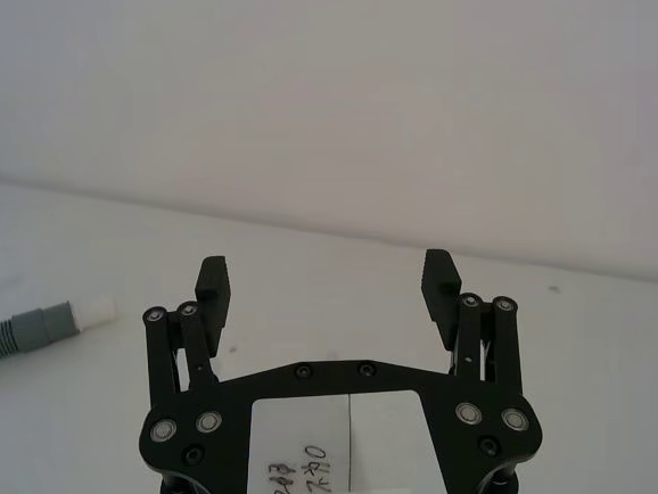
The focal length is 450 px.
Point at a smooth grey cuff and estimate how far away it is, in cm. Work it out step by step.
Position in the image: (38, 328)
Opposite edges: (38, 309), (49, 344)
Size in pixels = √((49 - 38)² + (344 - 309)²) = 37 px
Real size ≈ 2.9 cm
Distance = focal length · real size / size in pixels = 450 · 2.9 / 37 = 35.3 cm
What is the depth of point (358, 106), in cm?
44.1
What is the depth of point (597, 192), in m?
0.44
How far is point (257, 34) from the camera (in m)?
0.42
